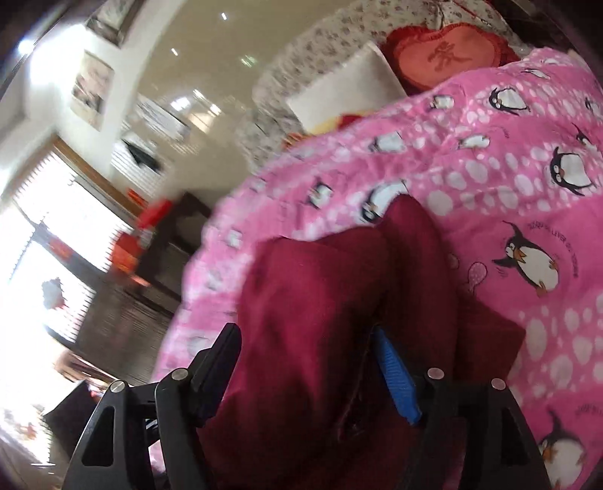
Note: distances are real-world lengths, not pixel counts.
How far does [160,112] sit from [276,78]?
1.051 m

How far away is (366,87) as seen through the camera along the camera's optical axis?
51.7 centimetres

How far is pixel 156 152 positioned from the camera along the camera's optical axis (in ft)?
4.704

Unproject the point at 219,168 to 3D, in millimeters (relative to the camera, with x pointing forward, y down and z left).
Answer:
(1482, -713, 603)

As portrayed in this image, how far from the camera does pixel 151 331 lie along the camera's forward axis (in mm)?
2010

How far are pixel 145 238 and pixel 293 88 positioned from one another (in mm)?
1580

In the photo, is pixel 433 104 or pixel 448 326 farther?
pixel 433 104

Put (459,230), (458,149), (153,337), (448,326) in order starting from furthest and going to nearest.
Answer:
(153,337)
(458,149)
(459,230)
(448,326)

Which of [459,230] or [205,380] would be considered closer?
[205,380]

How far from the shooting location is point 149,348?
195.5 cm

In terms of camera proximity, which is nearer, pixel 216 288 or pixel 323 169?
pixel 323 169

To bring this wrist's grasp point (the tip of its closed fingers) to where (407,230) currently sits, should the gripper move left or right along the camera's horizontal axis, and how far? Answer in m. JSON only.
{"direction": "right", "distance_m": 0.066}

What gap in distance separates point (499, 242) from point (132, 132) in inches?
87.19

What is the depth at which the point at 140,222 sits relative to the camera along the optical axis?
1749 millimetres

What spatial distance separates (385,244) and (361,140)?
247mm

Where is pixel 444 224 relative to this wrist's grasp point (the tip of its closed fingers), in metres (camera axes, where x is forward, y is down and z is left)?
(0.010, -0.067, -0.098)

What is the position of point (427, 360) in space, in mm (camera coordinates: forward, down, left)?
(95, 45, -60)

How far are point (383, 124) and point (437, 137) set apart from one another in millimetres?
108

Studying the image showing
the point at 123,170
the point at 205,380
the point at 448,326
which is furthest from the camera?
the point at 123,170

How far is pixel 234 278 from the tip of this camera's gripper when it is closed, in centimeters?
29.5

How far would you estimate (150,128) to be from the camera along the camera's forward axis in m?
1.239

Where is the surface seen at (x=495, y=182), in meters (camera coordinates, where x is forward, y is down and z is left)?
(0.128, -0.067, -0.152)

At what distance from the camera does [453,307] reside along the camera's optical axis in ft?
0.347

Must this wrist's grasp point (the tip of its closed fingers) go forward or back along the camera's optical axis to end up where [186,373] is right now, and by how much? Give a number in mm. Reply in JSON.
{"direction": "back", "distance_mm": 59}

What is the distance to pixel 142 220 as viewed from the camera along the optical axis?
1.755 m

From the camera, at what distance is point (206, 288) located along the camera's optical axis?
473 mm

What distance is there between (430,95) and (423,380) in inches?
15.22
